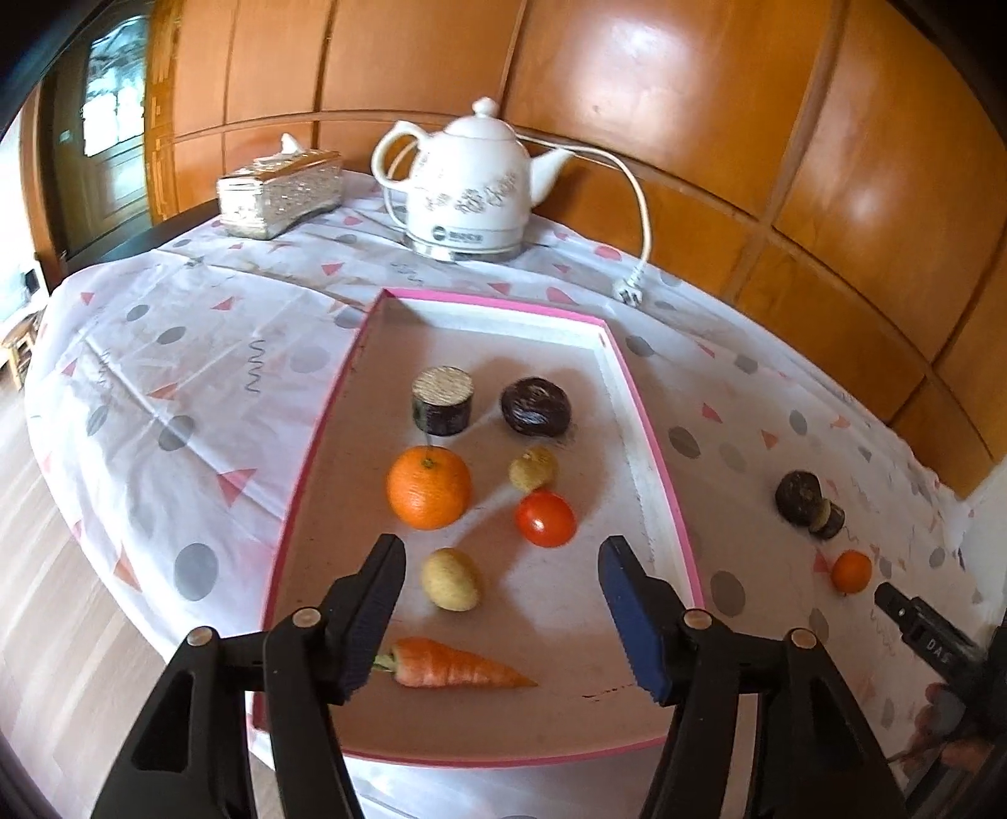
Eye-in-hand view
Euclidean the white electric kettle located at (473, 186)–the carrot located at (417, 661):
40.8 cm
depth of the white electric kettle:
34.1 cm
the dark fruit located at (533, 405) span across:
4.2 cm
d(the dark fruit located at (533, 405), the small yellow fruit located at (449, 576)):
11.5 cm
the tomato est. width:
3.0 cm
